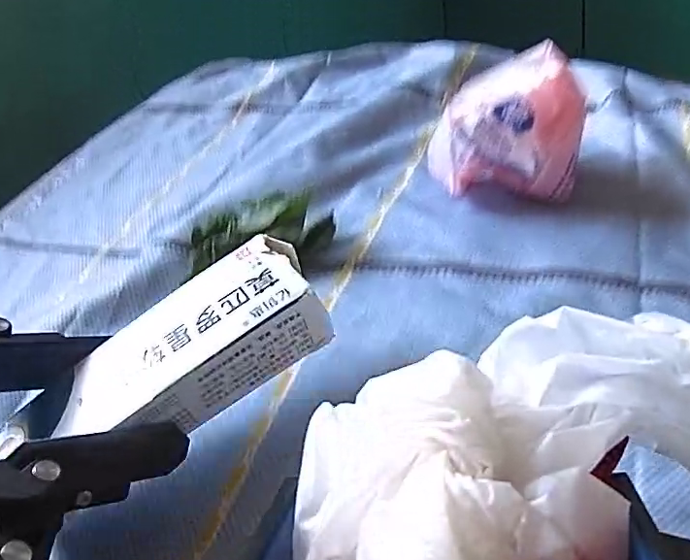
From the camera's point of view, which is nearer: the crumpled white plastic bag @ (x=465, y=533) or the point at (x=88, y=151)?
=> The crumpled white plastic bag @ (x=465, y=533).
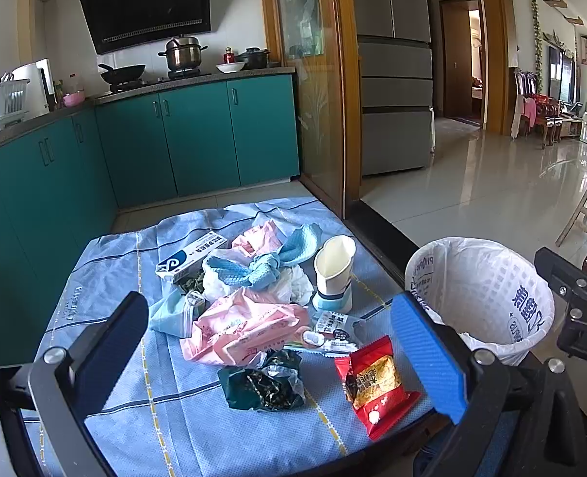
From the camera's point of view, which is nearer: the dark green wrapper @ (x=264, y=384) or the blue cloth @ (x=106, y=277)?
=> The dark green wrapper.
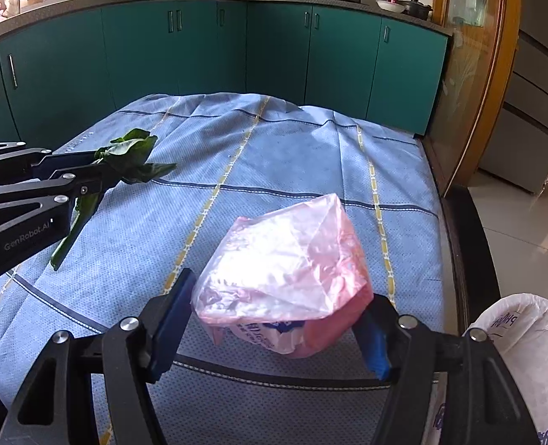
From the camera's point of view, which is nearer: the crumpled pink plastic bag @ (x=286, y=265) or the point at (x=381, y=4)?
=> The crumpled pink plastic bag @ (x=286, y=265).
